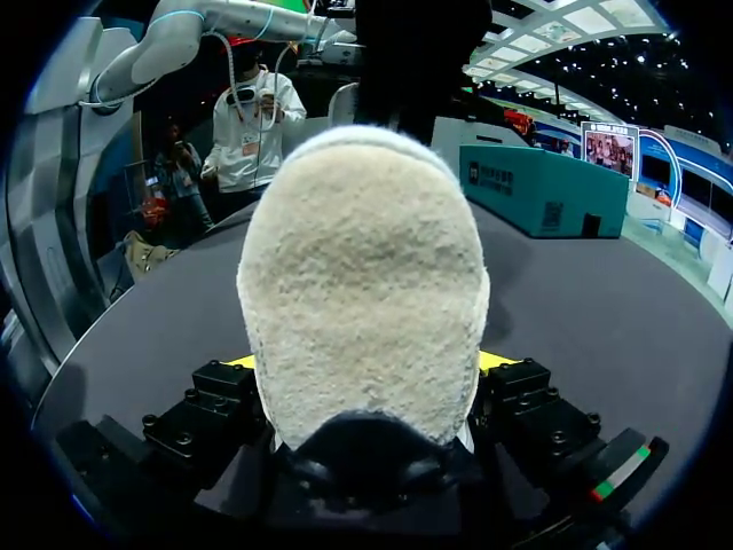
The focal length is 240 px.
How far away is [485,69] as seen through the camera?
3.55 metres

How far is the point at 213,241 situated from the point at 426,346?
1.485 feet

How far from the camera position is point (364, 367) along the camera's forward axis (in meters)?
0.05

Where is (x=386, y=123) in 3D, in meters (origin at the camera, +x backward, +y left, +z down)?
(-0.132, -0.009, -0.086)

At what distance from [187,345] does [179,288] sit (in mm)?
127

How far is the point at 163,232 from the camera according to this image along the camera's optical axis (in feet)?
5.14

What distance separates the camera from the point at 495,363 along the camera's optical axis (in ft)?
0.27

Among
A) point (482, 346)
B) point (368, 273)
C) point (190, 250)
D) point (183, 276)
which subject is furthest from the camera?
point (190, 250)

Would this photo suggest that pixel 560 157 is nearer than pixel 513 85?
Yes

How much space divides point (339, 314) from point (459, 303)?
29 millimetres

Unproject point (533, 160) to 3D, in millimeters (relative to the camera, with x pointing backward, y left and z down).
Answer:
(-290, -248, -158)

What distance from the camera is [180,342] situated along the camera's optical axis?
15.0cm

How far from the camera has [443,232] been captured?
53mm

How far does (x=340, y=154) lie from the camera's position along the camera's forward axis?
0.164 feet

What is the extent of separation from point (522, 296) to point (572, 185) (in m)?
0.26

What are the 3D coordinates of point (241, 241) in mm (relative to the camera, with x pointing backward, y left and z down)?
(-366, 219, -38)

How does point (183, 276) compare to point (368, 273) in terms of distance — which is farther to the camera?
point (183, 276)

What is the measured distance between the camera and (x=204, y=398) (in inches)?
2.28

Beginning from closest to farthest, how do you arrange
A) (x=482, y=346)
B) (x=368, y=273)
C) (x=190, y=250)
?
(x=368, y=273)
(x=482, y=346)
(x=190, y=250)

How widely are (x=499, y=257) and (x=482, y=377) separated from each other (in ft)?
0.74

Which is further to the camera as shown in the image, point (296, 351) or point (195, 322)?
point (195, 322)

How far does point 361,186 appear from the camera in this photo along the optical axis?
0.163 ft

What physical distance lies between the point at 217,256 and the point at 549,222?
0.52 meters
